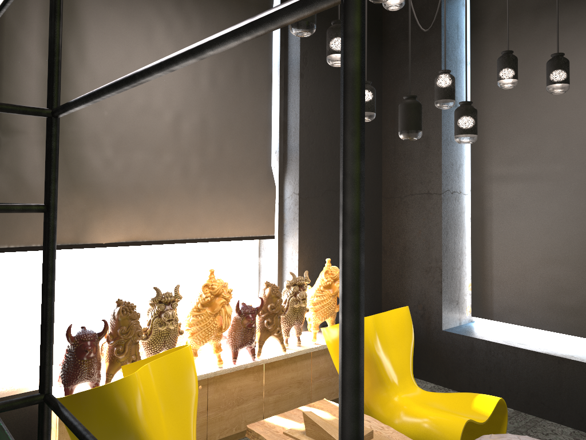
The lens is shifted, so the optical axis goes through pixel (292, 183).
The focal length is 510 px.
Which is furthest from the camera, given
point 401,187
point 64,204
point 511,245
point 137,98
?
point 401,187

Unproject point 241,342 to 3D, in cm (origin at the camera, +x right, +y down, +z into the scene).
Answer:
(-34, 106, 338)

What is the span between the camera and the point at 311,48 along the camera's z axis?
4.46m

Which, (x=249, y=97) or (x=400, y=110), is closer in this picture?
(x=400, y=110)

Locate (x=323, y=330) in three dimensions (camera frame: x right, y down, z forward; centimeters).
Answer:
(21, 101, 349)

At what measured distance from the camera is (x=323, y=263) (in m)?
4.50

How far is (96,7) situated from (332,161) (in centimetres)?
228

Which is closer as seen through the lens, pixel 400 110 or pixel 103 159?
pixel 400 110

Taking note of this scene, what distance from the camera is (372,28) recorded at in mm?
5018

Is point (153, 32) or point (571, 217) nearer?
point (153, 32)

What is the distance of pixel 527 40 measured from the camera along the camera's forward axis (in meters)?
4.43

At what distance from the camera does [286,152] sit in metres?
4.47

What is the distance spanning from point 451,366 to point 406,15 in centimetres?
327

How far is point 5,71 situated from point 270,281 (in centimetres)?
262

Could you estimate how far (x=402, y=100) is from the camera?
4.90 meters

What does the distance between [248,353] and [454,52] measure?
324 cm

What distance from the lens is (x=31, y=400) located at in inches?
23.0

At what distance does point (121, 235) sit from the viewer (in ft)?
11.6

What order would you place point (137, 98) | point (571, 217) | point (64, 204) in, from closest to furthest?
point (64, 204) < point (137, 98) < point (571, 217)

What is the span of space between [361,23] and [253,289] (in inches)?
178

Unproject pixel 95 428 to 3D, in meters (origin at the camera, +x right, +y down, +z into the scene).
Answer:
(-0.81, 1.00, 2.07)

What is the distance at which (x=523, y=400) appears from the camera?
392 centimetres

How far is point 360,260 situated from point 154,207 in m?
3.62
